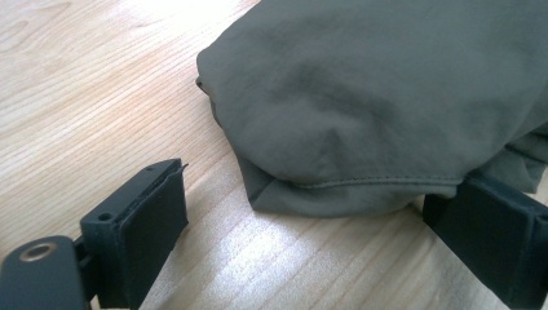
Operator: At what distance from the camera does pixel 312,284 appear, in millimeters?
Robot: About 91 millimeters.
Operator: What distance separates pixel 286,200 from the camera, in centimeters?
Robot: About 9.4 centimeters.
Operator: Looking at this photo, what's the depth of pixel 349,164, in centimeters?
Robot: About 7.8 centimeters.
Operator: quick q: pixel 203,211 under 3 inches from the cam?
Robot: No.
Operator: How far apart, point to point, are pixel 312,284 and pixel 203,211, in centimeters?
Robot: About 4.6 centimeters.
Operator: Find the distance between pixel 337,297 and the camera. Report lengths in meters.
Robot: About 0.089 meters.
